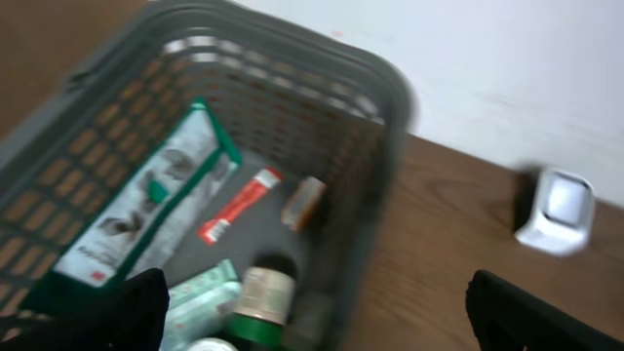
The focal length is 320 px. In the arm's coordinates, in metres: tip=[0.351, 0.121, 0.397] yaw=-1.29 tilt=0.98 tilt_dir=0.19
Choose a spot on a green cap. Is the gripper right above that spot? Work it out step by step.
Green cap: pixel (250, 328)
Spot straight below the gripper: (277, 337)
Error right in the image ≈ -0.033 m
Error up in the image ≈ 0.008 m
Image right, in the arm's axes = (cos(yaw), sin(yaw)) = (cos(-1.29), sin(-1.29)) = (0.277, -0.961)
Image up, in the arm's axes = (-sin(yaw), cos(yaw)) = (0.961, 0.277)
Move = error right * image right + error up * image up = -0.033 * (0.277, -0.961) + 0.008 * (0.961, 0.277) = (-0.001, 0.034) m
New position = tip + move = (0.351, 0.121) + (-0.001, 0.034) = (0.350, 0.155) m
Distance to move = sqrt((-0.001)^2 + 0.034^2) = 0.034 m
Lined up (within 0.02 m)? 0.034 >= 0.02, so no
